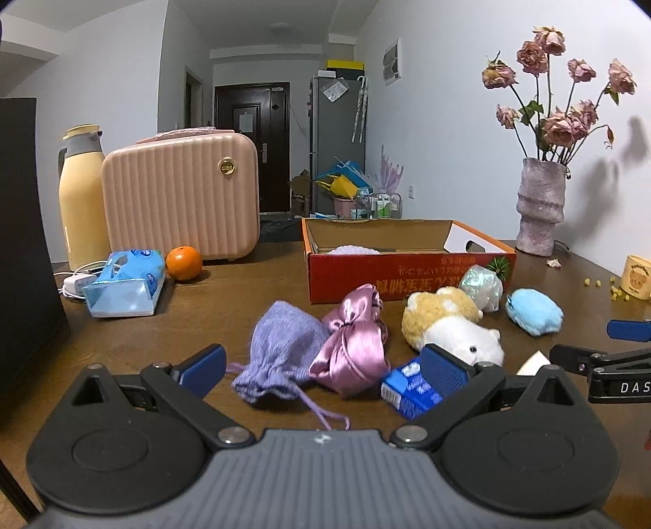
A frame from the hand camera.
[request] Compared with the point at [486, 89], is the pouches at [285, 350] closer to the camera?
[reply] Yes
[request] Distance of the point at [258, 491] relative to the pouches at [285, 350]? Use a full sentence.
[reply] Going straight from the pouches at [285, 350] to the point at [258, 491] covers 20.7 cm.
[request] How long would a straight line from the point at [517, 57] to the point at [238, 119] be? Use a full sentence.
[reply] The distance separating the point at [517, 57] and the point at [238, 119] is roughly 454.1 cm.
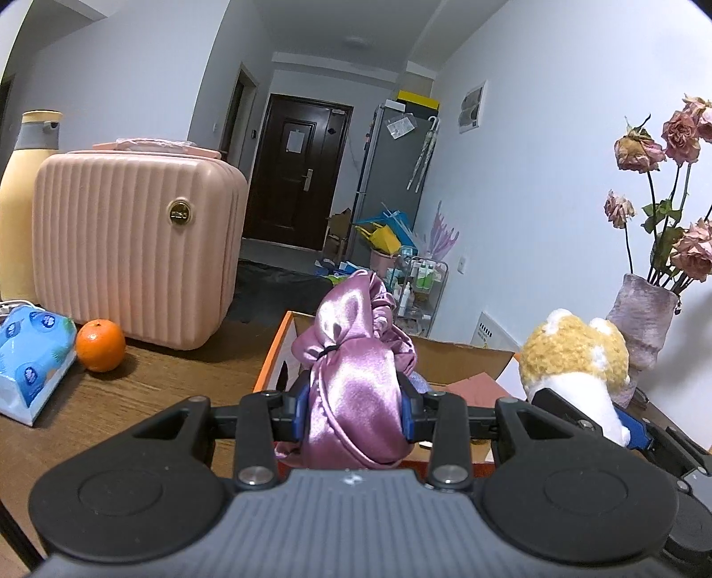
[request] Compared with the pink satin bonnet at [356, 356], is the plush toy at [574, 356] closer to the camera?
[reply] No
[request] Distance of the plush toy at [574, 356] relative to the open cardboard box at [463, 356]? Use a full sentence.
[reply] Going straight from the open cardboard box at [463, 356] to the plush toy at [574, 356] covers 27.5 cm.
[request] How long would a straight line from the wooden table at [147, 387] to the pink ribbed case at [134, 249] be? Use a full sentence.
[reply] The distance separating the wooden table at [147, 387] and the pink ribbed case at [134, 249] is roughly 15.3 cm.
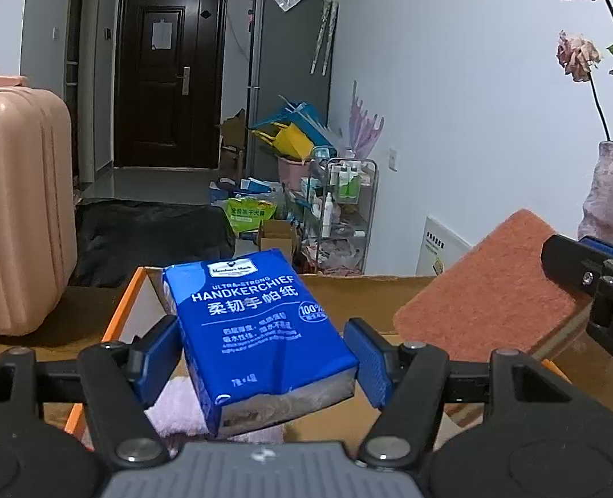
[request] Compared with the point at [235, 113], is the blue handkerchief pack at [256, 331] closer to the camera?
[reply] Yes
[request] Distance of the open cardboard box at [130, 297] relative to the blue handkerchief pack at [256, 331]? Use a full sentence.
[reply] Going straight from the blue handkerchief pack at [256, 331] to the open cardboard box at [130, 297] covers 22.2 cm.
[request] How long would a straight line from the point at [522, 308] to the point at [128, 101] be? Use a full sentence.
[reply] The distance separating the point at [522, 308] and the point at [128, 101] is roughly 464.1 cm.
